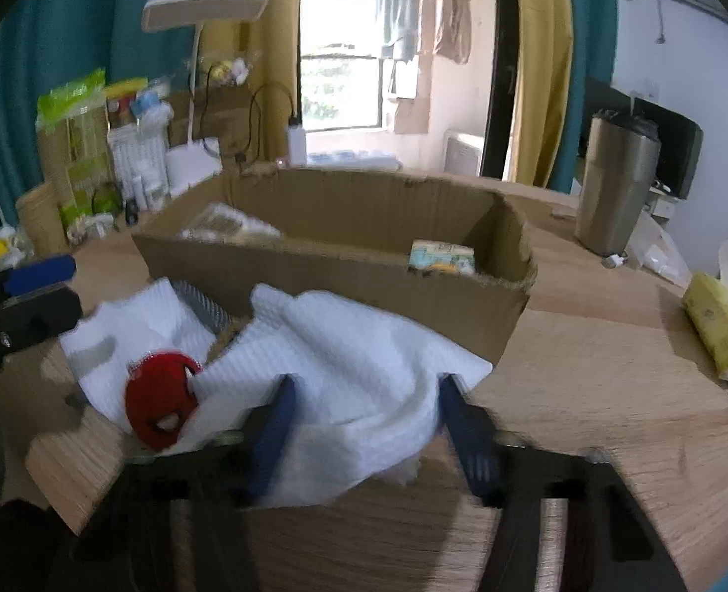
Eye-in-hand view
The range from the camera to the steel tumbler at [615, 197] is 23 centimeters.
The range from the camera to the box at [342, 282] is 14 centimeters.
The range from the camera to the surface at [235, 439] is 7 centimeters.
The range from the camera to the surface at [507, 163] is 112 centimeters.
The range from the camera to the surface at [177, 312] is 16 centimeters.
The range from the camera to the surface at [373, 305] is 15 centimeters.
